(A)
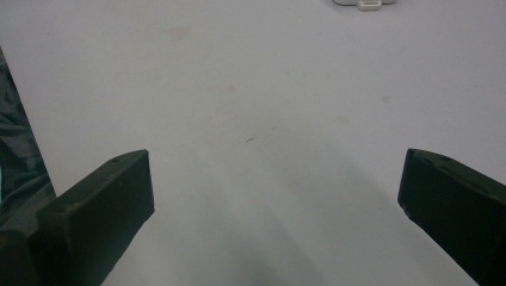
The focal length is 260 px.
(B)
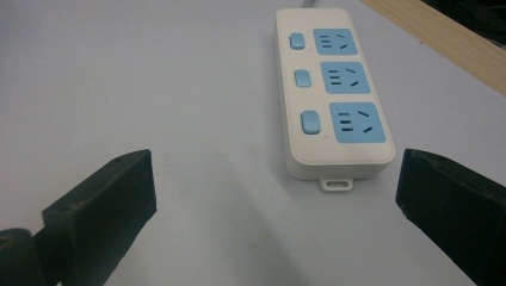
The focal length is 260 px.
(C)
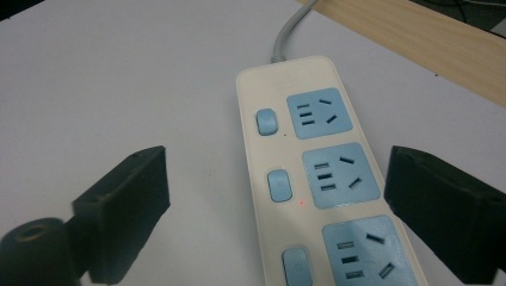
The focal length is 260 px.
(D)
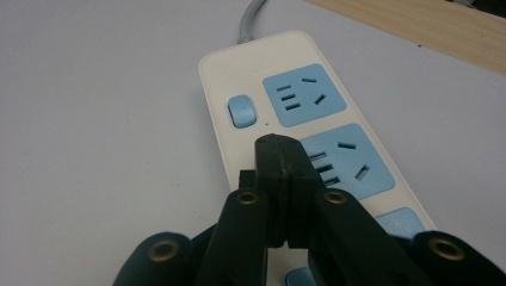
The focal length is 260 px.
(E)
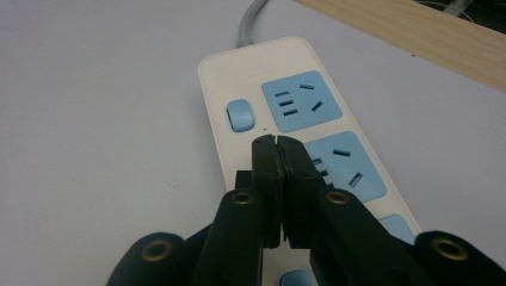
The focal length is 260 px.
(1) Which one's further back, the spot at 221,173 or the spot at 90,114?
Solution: spot at 90,114
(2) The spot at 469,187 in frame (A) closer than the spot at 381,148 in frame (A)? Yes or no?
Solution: yes
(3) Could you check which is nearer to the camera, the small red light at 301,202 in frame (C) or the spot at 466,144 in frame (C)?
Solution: small red light at 301,202 in frame (C)
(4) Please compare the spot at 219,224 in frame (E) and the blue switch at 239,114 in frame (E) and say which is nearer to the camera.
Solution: spot at 219,224 in frame (E)
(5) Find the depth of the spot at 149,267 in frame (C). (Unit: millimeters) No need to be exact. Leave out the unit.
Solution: 157
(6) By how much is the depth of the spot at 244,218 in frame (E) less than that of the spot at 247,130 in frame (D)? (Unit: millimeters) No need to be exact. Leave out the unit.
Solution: 61
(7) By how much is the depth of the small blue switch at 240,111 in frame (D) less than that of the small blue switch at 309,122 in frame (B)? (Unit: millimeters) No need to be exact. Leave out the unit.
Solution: 51
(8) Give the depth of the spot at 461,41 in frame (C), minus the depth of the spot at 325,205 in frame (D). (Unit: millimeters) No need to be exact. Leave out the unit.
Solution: 169
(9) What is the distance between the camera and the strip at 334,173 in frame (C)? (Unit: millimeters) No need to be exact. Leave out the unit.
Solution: 140
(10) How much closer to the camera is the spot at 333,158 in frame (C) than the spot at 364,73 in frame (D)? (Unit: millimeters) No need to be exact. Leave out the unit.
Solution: 31
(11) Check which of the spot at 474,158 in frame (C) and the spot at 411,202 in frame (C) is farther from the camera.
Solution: spot at 474,158 in frame (C)
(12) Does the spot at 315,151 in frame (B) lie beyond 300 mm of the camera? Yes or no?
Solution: no
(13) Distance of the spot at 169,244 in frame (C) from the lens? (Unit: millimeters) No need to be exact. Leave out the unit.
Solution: 162
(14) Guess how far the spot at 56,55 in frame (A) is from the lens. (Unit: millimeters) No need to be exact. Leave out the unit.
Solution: 230
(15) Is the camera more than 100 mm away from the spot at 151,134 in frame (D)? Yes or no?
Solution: yes
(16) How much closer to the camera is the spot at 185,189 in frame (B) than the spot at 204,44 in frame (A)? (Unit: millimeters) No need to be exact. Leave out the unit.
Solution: 50
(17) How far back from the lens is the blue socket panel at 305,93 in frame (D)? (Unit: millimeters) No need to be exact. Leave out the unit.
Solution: 132
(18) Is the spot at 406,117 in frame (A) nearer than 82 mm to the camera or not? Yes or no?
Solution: no
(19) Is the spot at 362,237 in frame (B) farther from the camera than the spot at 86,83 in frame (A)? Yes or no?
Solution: no
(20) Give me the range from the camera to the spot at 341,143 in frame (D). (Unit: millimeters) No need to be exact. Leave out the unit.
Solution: 116
